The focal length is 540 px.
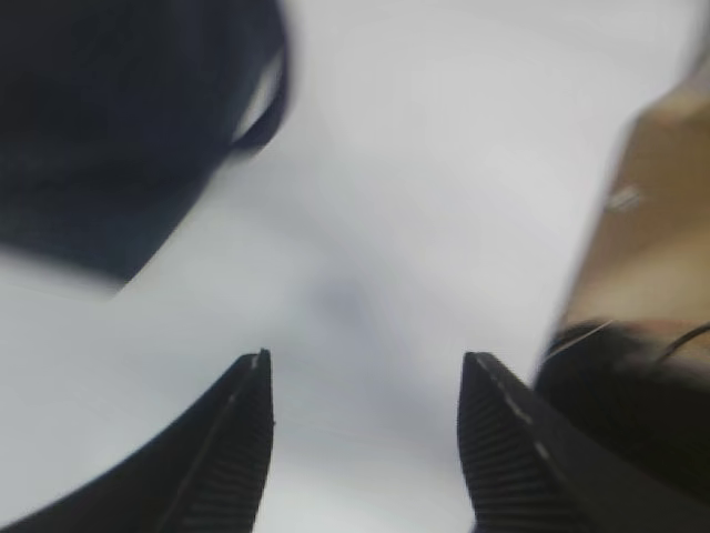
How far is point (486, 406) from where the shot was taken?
0.320ft

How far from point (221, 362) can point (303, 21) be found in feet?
0.888

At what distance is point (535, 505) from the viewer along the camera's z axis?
0.075 metres

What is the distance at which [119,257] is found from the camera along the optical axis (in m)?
0.351

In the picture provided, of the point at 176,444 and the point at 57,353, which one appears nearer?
the point at 176,444

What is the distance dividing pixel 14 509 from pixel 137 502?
32.1 centimetres

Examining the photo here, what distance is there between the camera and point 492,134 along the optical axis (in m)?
0.403

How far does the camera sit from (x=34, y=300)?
1.163 ft

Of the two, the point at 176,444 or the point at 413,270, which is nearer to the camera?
the point at 176,444

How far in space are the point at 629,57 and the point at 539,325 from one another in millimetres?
234

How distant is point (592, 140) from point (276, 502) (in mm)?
327

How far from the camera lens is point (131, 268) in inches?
14.07

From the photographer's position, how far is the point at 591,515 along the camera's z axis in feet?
0.206

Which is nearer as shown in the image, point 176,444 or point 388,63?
point 176,444

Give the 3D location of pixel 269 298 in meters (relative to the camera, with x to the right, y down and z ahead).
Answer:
(-0.056, 0.032, 0.356)

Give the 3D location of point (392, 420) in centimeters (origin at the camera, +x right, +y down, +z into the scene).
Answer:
(2.2, 10.4, 33.1)

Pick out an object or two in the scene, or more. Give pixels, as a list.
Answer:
- blurred lunch bag (111, 123)
- brown floor (656, 211)

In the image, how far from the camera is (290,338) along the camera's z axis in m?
0.347
